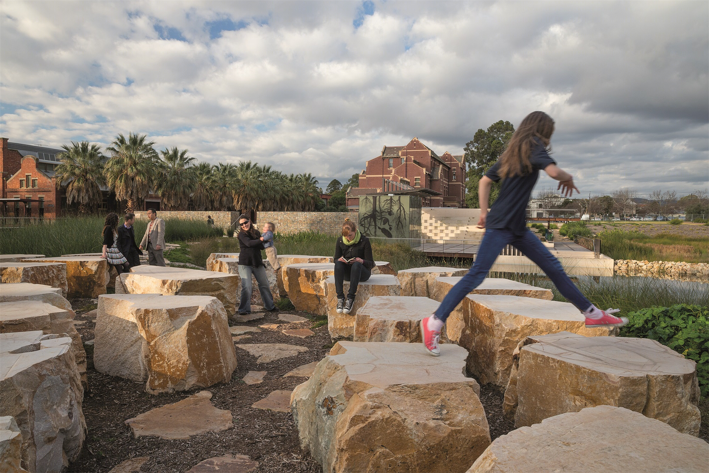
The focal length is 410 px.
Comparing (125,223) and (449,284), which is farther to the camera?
(125,223)

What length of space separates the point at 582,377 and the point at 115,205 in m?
44.5

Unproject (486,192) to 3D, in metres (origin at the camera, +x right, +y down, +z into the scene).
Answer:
(0.90, -0.30, 2.82)

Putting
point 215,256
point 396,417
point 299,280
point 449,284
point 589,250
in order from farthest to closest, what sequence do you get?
point 589,250
point 215,256
point 299,280
point 449,284
point 396,417

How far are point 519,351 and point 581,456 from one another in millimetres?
1475

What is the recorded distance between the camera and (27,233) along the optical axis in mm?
9820

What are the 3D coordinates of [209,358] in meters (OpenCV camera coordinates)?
(-1.20, 1.01, 3.41)

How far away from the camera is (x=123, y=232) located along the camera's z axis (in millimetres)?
7258

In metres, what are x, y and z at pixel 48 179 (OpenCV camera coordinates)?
(-26.96, -4.99, 36.25)

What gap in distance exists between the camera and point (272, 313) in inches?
257

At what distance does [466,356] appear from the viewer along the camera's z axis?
2738mm

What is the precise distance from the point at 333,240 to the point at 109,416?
12.3m

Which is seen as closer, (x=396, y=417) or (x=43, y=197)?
(x=396, y=417)

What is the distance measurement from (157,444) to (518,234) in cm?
265

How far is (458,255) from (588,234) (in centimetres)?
1275

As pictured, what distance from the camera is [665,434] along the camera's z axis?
1517 mm

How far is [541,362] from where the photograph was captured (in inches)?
97.0

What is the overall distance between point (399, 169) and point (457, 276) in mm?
50785

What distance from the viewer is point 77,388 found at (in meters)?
2.53

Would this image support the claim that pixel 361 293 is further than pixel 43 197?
No

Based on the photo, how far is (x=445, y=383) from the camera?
2.11m

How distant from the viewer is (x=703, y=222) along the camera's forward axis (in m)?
35.9

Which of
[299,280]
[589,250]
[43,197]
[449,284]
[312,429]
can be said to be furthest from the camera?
[43,197]
